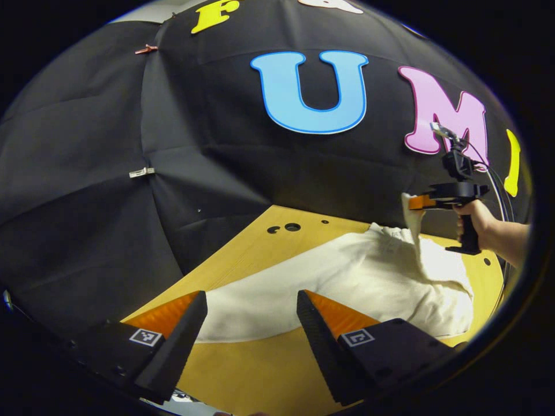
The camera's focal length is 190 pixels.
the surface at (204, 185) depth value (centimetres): 72.5
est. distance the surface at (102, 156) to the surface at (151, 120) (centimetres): 26.8
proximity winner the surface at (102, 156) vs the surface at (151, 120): surface at (102, 156)
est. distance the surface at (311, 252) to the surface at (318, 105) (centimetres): 47.3
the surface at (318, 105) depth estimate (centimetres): 43.6
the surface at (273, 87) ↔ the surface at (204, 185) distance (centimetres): 51.0
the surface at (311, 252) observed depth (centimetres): 51.2
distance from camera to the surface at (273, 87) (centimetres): 44.2
